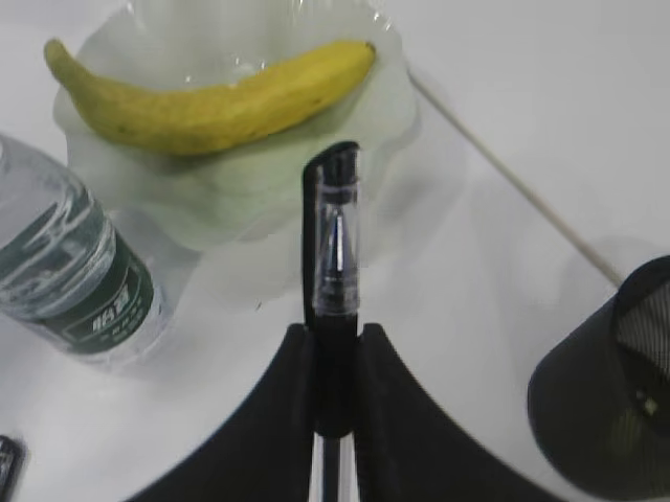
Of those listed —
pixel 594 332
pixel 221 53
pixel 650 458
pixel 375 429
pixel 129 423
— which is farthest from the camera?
pixel 221 53

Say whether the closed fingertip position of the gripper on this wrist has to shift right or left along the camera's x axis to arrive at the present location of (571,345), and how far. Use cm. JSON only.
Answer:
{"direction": "right", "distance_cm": 10.9}

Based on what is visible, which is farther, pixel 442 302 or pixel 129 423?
pixel 442 302

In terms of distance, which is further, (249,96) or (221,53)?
(221,53)

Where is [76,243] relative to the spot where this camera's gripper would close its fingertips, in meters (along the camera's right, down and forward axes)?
(-0.103, -0.021, 0.086)

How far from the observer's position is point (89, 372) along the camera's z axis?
291mm

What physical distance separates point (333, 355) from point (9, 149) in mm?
147

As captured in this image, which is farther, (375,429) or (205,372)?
(205,372)

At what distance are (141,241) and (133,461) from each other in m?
0.132

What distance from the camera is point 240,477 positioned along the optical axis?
0.209 ft

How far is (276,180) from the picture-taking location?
0.350 meters

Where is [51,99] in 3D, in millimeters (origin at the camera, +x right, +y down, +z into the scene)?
(-218, -100, 395)

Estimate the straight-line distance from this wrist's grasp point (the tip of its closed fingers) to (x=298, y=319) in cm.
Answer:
18.8

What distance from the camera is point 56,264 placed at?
0.203 m

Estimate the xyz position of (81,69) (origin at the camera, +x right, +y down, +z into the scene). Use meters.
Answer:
(-0.142, -0.089, 0.287)

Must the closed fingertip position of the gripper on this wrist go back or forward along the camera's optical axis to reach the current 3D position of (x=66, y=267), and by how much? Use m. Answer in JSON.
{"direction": "forward", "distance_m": 0.086}

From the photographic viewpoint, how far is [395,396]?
8.5 cm

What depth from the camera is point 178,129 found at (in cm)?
32.8

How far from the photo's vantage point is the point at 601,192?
0.347m

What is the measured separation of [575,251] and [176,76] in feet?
0.982

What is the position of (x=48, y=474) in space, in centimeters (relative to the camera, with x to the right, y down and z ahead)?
(-14.8, 12.5, 26.6)

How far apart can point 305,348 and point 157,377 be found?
21.9cm

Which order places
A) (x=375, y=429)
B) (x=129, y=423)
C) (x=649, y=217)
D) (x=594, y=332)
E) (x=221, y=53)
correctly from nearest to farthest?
1. (x=375, y=429)
2. (x=594, y=332)
3. (x=129, y=423)
4. (x=649, y=217)
5. (x=221, y=53)

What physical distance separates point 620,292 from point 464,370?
111mm

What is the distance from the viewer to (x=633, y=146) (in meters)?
0.365

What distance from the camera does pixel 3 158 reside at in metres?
0.178

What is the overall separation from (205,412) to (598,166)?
299 mm
